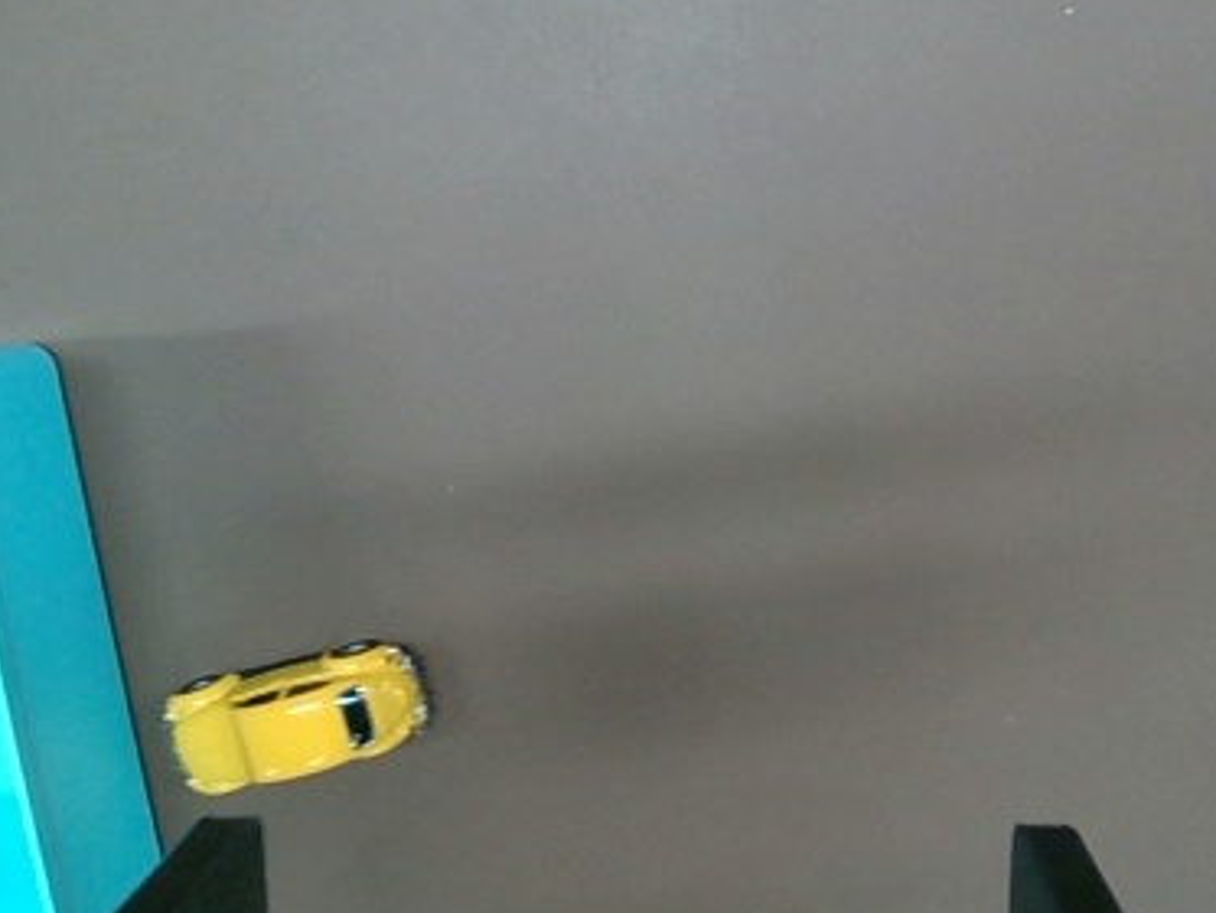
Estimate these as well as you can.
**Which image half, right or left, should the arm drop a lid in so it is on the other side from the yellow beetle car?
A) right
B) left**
A

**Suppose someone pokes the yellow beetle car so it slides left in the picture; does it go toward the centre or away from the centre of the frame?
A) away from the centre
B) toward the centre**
A

